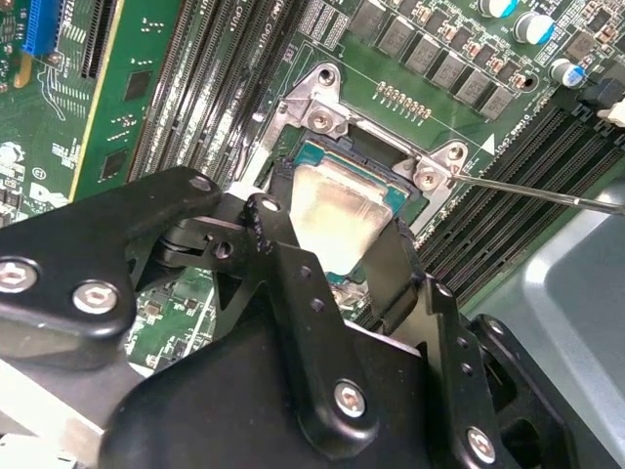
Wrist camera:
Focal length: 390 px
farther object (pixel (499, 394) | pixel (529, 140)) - Pixel (529, 140).
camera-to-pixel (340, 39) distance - 124mm.
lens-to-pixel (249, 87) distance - 133mm.
